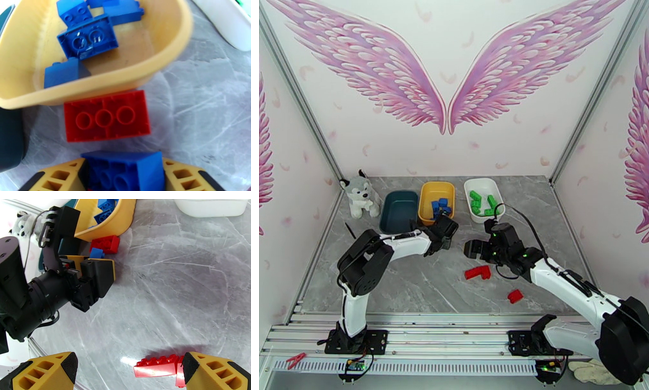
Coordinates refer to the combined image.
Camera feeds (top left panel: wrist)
Operator: how far till the fingertips are even with the red lego at pixel 106,116
Give it in centimeters. Return JSON.
Robot: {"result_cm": 2.2}
Operator: Based on the hand-eye camera, up or down to aim at the red lego at pixel 106,116? Return JSON.
Robot: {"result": "up"}
Operator: what depth is the blue lego at pixel 138,163 at
Give it in centimeters. Return JSON.
Robot: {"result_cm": 5.5}
